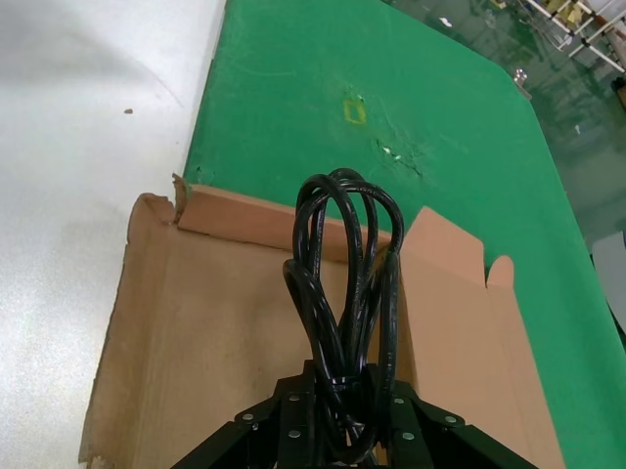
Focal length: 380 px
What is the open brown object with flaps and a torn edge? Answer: A cardboard box
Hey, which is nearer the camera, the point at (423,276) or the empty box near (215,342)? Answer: The empty box near (215,342).
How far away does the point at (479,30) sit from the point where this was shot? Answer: 3133 millimetres.
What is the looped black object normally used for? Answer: It is normally used to carry electrical power or signals.
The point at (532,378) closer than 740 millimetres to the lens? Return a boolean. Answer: True
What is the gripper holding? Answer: A coiled black cable
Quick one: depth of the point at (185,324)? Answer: 270 millimetres.
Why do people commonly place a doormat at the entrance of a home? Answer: A doormat allows people to wipe dirt and moisture from their shoes before entering.
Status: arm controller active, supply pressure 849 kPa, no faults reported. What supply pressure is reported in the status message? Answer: The reported supply pressure is 849 kPa.
